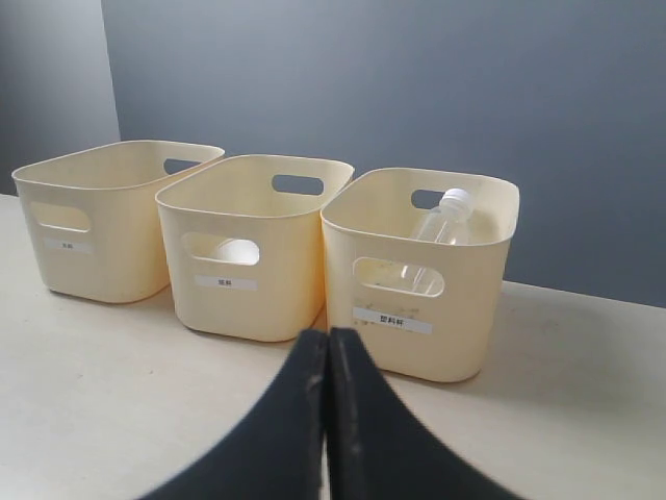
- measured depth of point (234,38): 1.09 metres
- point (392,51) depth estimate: 0.94 metres
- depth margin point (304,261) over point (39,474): 0.13 metres
